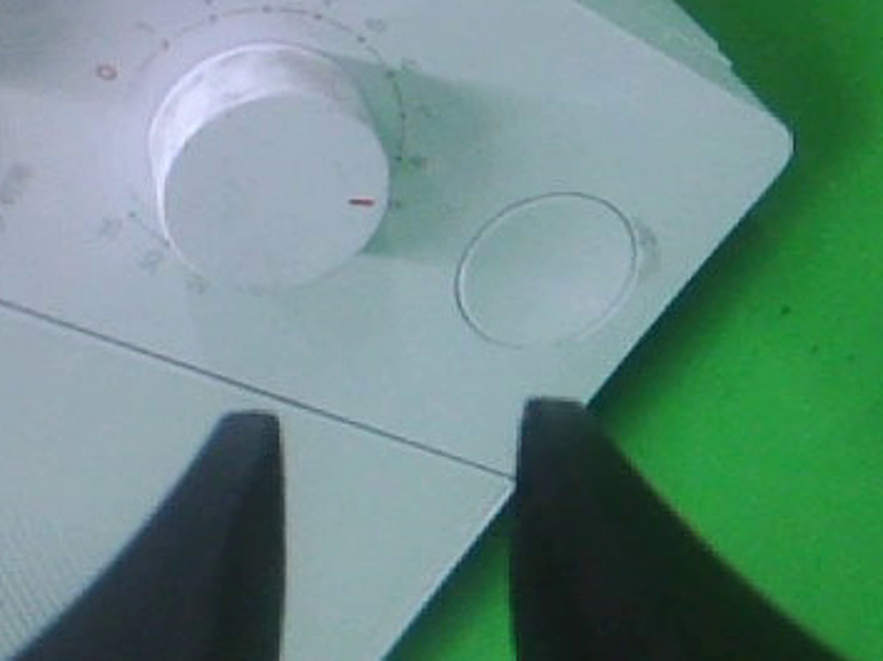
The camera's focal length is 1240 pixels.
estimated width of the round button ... 3.4 centimetres
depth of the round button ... 23.0 centimetres
